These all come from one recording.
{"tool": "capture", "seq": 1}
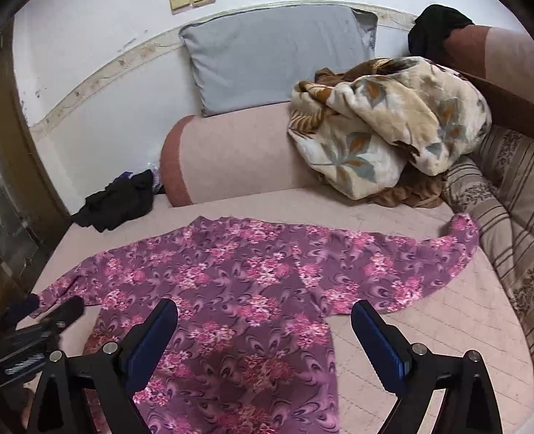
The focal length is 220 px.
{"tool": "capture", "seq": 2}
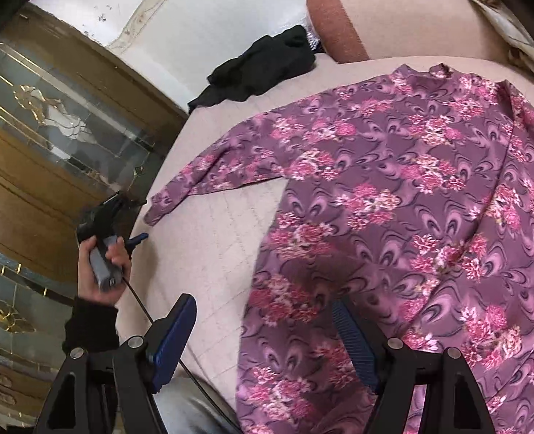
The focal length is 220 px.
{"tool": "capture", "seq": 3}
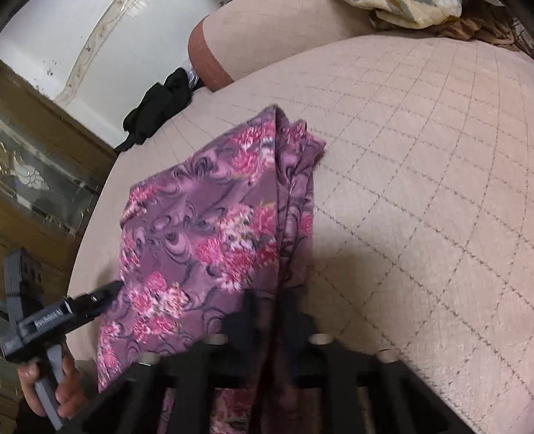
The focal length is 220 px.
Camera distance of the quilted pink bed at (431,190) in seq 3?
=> 11.3 centimetres
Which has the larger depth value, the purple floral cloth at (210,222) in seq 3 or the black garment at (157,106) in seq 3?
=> the black garment
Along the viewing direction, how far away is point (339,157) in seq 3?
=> 16.6 centimetres
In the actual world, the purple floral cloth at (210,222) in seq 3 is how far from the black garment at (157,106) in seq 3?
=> 54.6 centimetres
